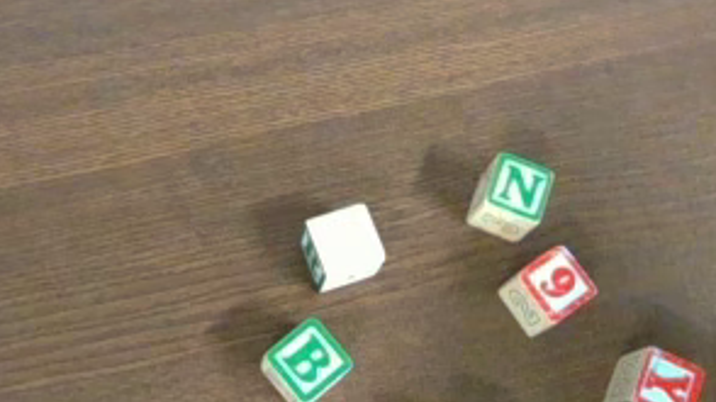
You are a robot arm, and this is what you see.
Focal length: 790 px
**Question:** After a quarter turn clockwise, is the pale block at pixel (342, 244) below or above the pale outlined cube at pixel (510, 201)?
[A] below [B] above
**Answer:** B

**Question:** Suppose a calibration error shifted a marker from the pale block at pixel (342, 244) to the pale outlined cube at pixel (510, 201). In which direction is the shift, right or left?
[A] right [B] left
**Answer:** A

